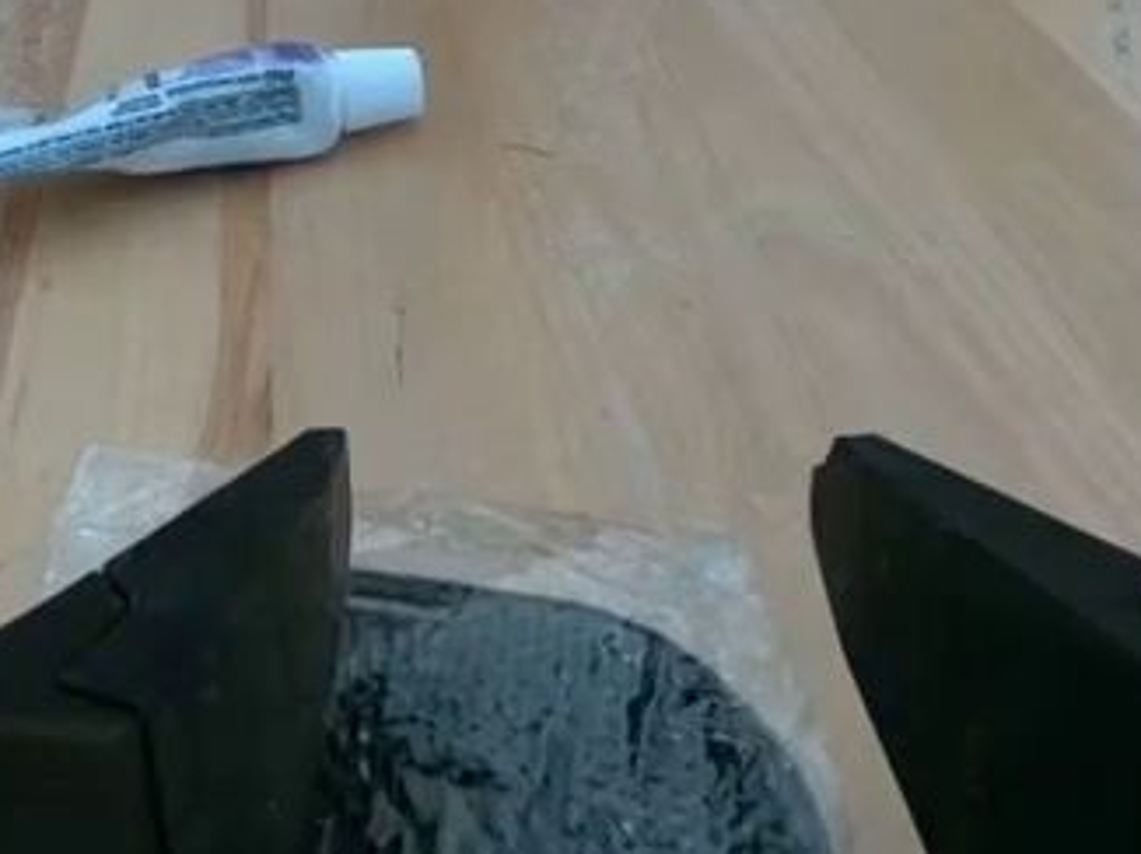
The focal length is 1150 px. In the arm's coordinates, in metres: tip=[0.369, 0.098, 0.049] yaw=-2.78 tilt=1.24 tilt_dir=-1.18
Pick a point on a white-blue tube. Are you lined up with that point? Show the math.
White-blue tube: at (173, 113)
Where the gripper would land if lowered straight down: (582, 723)
Gap right in the picture ≈ -0.071 m
Gap up in the picture ≈ 0.123 m
Picture right, in the arm's axes = (cos(yaw), sin(yaw)) = (cos(-2.78), sin(-2.78)) = (-0.935, -0.354)
Picture up, in the arm's axes = (-sin(yaw), cos(yaw)) = (0.354, -0.935)
Move = gap right × picture right + gap up × picture up = -0.071 × (-0.935, -0.354) + 0.123 × (0.354, -0.935) = (0.110, -0.090) m
New position = tip + move = (0.369, 0.098) + (0.110, -0.090) = (0.479, 0.008) m
Length of the move = √(0.110² + (-0.090)²) = 0.142 m
Lined up (within 0.02 m)? 0.142 ≥ 0.02, so no
